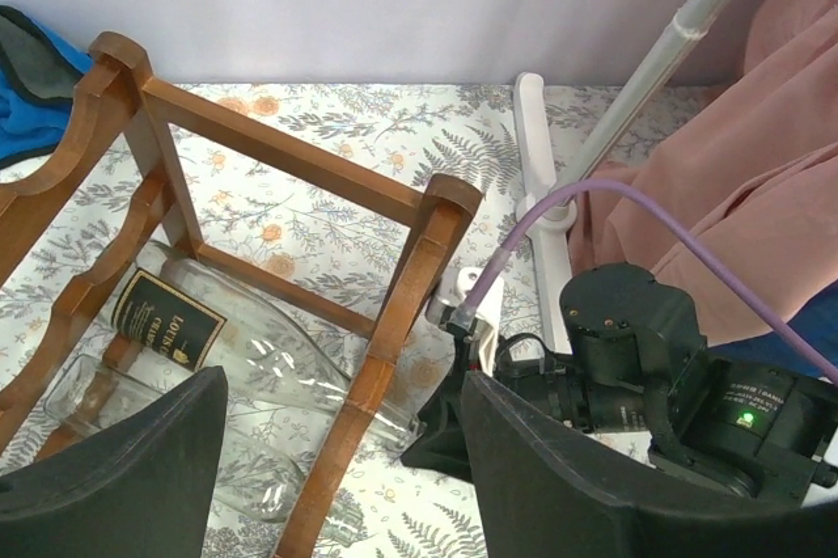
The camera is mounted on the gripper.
For the slowest grab of the wine rack at (126, 102), should the gripper parked at the left or right edge of the picture be used?
A. left B. right
Answer: B. right
If you push the wine bottle at (177, 308) sideways from its right side, as seen from the camera, does it move away from the gripper or toward the gripper?
A. toward the gripper B. away from the gripper
Answer: B. away from the gripper
Hooking the wine rack at (126, 102) and towing it leftward across the picture would take it which way, away from the centre or toward the centre?
A. away from the centre B. toward the centre
Answer: A. away from the centre
Facing the lens head-on, would the wine bottle at (177, 308) be off to your left or right?
A. right B. left
Answer: A. right
